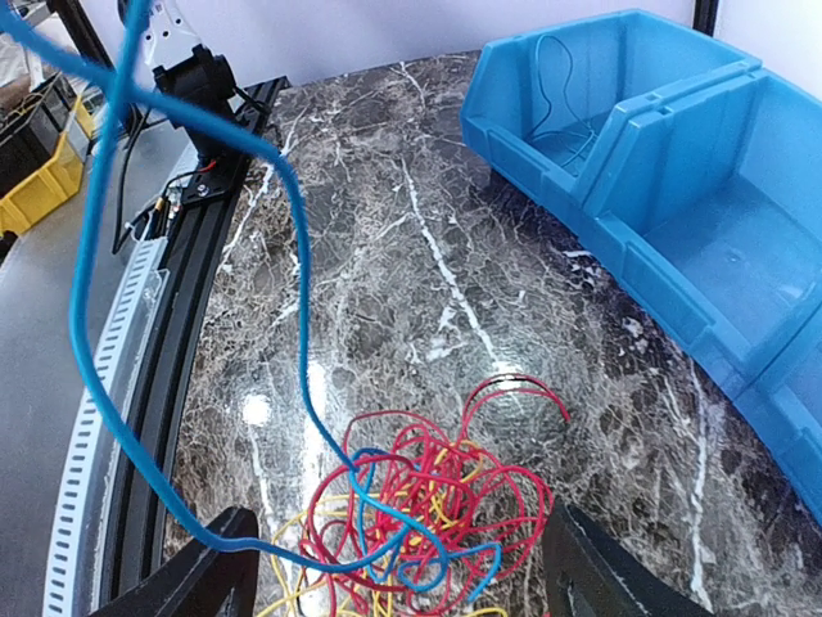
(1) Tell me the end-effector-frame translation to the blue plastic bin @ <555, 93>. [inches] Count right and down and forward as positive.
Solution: 5.7, -4.5, 14.0
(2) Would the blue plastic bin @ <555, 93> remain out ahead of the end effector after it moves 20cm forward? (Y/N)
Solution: Y.
